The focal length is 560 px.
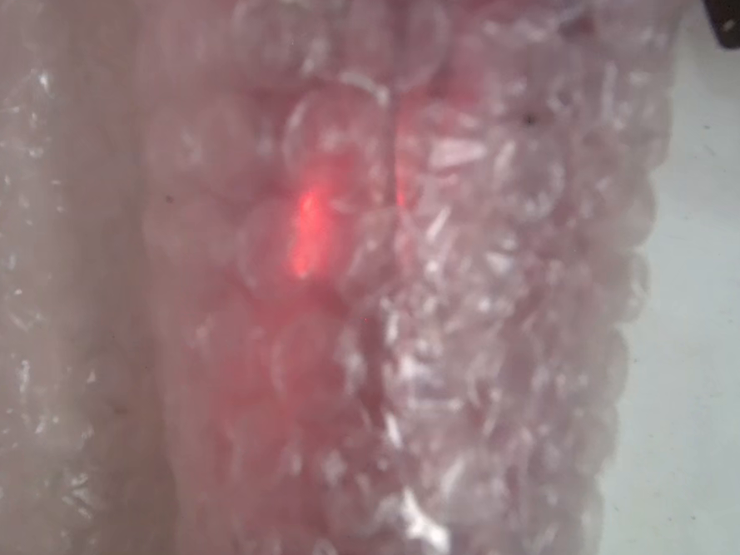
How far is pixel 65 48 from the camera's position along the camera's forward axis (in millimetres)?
100

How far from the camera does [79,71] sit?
0.328 ft

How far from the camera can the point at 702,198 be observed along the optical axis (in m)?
0.13

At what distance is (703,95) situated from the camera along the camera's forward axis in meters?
0.13

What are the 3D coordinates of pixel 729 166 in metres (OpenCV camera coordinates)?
(0.081, -0.023, 0.133)

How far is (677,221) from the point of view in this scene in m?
0.13

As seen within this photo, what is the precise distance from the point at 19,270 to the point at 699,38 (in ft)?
0.49

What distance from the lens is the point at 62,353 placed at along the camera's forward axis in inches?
3.93

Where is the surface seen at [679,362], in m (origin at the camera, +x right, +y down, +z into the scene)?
(0.070, 0.018, 0.130)

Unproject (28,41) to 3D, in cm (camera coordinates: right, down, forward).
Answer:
(-6.1, -4.0, 9.8)

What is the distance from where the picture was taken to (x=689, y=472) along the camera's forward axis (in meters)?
0.13

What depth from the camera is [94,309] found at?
0.10 metres

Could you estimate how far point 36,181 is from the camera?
9.9 centimetres
